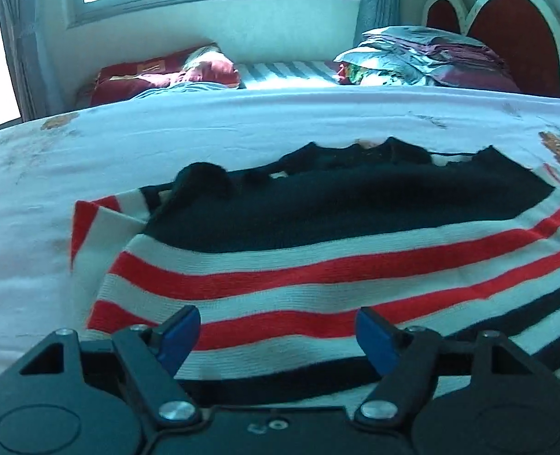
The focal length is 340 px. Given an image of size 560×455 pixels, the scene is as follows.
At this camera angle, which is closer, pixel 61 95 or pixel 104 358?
pixel 104 358

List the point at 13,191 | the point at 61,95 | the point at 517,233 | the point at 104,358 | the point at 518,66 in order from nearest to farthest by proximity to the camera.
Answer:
the point at 104,358, the point at 517,233, the point at 13,191, the point at 518,66, the point at 61,95

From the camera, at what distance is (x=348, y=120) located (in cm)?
40.4

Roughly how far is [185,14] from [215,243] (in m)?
1.712

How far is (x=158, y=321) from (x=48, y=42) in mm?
1867

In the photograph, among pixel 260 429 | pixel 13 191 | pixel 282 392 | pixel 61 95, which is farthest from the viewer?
pixel 61 95

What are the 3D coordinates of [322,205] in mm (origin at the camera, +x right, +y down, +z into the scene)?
(32, -16, 254)

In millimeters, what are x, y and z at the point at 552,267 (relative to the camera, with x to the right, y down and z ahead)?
(211, 30, 202)

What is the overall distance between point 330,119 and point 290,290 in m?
0.279

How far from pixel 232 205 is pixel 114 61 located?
1.691 m

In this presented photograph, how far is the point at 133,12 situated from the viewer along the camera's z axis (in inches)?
53.83

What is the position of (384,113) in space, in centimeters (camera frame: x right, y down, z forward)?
(13.9, -15.2, 42.7)

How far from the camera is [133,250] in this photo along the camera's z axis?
0.191m

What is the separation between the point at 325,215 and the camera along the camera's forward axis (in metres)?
0.246

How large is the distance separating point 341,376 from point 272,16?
186.5cm

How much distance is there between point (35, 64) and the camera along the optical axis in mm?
1223

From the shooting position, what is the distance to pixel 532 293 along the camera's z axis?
7.29 inches

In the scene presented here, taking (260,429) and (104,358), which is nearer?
(260,429)

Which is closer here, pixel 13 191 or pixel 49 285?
pixel 49 285

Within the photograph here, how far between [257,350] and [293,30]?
187.1 centimetres

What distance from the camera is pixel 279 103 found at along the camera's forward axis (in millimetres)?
438

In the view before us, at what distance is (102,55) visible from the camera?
1432mm

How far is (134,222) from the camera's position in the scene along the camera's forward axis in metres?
0.223
